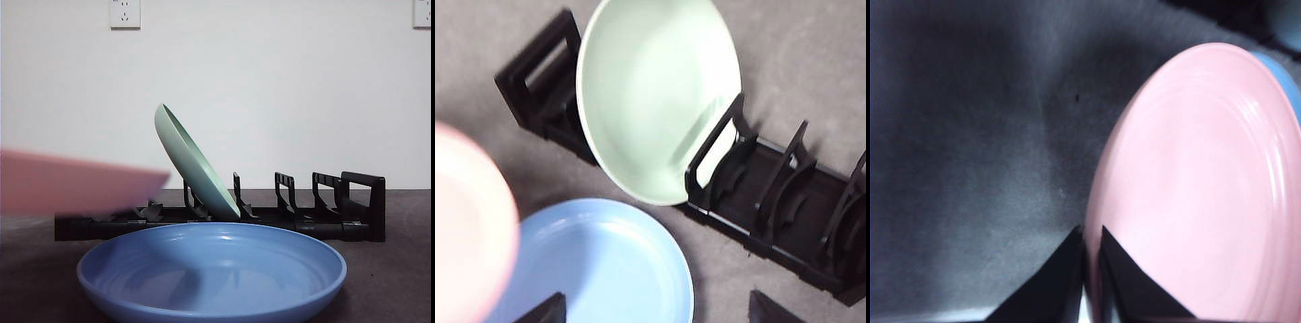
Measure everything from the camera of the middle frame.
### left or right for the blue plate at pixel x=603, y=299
I'd say left.

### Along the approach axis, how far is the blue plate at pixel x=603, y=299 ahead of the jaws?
22.7 cm.

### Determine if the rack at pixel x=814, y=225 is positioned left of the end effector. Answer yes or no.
No.

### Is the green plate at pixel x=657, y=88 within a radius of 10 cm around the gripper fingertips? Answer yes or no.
No.

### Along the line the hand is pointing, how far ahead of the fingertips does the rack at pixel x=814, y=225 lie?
Approx. 27.1 cm.

